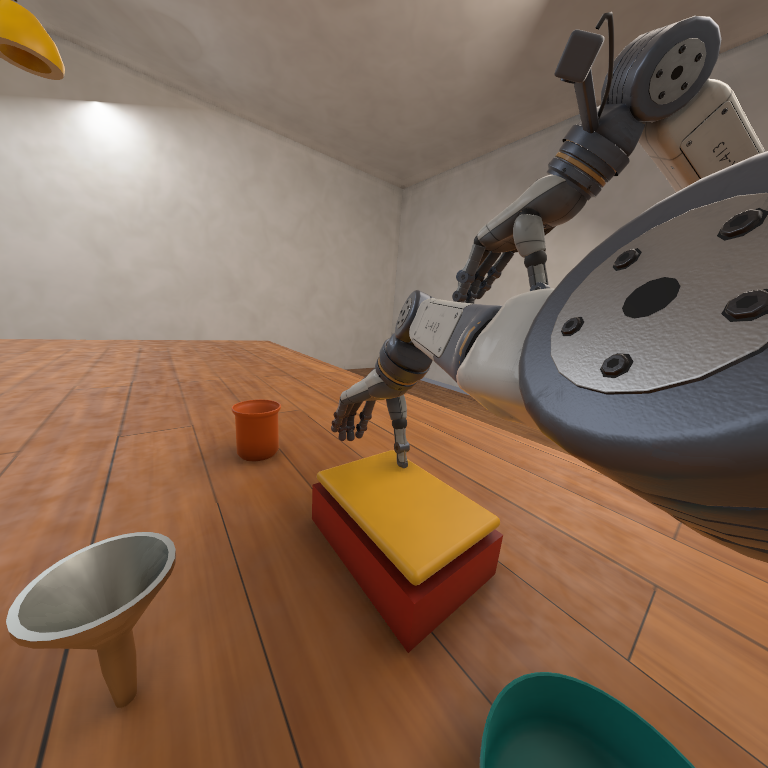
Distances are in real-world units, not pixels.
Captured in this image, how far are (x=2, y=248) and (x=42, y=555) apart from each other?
4.41 m

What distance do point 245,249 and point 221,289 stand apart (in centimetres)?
66.3

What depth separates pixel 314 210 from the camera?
4.48m

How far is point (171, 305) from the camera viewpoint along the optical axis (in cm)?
366.9

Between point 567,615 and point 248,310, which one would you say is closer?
point 567,615

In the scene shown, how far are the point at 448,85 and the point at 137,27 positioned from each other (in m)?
2.88

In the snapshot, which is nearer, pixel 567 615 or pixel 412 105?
pixel 567 615

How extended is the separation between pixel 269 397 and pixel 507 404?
2.954 feet

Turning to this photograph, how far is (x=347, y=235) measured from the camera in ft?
16.10

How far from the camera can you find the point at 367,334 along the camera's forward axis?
18.495ft

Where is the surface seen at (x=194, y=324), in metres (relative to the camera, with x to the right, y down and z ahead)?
(-2.569, -0.807, 3.866)

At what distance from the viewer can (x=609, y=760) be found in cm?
19.4

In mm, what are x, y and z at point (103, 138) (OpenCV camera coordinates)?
(-2956, -2587, 3004)

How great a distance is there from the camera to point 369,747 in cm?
19.4

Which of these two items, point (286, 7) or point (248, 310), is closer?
point (286, 7)

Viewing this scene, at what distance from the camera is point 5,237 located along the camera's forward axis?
2.77 metres

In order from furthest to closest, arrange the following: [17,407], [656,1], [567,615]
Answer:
[656,1], [17,407], [567,615]

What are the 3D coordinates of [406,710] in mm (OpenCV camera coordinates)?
(17, 245, 214)

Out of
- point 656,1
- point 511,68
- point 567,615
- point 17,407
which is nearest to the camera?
point 567,615

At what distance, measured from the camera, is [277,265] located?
433.3cm

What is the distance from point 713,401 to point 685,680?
1.250ft

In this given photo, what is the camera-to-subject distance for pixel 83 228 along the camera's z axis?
306.4 cm

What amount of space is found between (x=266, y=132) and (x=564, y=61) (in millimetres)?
5143
